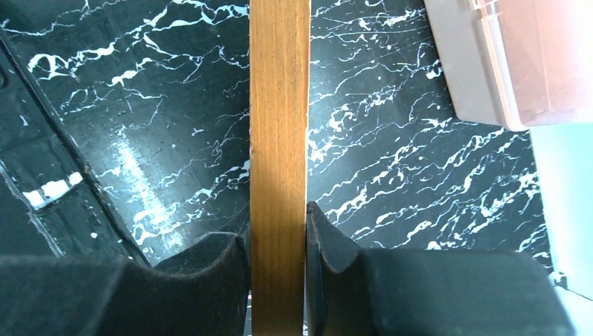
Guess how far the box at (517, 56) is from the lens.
About 37.0 centimeters.
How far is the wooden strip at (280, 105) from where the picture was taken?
About 11.1 centimeters.
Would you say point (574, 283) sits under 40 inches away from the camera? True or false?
True.
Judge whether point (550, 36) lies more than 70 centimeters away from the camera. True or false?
False.
